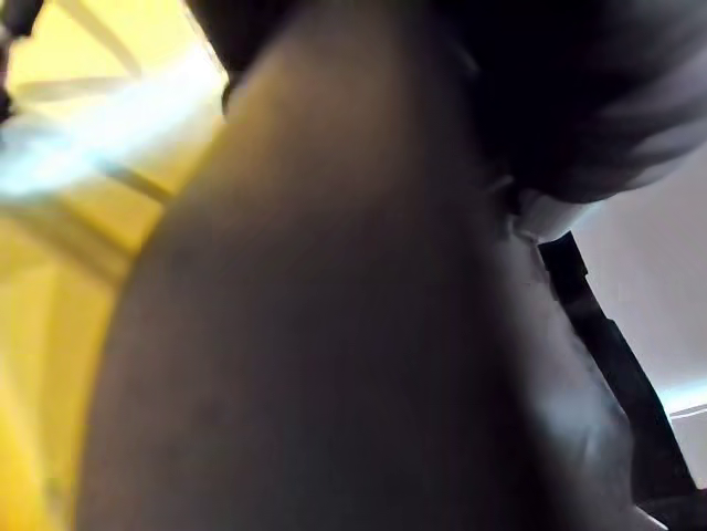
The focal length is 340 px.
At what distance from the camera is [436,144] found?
52mm

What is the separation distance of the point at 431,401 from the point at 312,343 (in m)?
0.02

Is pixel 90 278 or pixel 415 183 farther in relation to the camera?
pixel 90 278

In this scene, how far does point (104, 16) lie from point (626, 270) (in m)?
0.72

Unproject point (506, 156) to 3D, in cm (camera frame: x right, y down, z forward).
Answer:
(2.3, -2.1, 5.5)

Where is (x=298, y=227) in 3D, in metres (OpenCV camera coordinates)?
(-0.010, -0.009, 0.053)

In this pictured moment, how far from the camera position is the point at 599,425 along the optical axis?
6.3 cm

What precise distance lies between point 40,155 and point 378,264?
6.16 inches

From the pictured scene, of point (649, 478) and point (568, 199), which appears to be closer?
point (568, 199)

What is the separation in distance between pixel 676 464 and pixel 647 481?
0.076 feet

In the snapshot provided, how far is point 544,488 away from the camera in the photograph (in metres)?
0.04

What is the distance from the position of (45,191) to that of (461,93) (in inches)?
6.20

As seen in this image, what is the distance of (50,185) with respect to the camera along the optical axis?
0.425 ft

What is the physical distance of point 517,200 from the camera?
0.06 m

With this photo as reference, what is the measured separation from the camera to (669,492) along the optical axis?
0.11 m

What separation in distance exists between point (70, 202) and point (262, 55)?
0.389 ft

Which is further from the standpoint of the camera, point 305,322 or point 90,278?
point 90,278

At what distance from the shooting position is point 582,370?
66 millimetres

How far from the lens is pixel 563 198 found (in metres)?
0.06

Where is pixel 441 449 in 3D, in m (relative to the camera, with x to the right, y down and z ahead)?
(0.010, 0.020, 0.043)

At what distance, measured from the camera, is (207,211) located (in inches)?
2.37
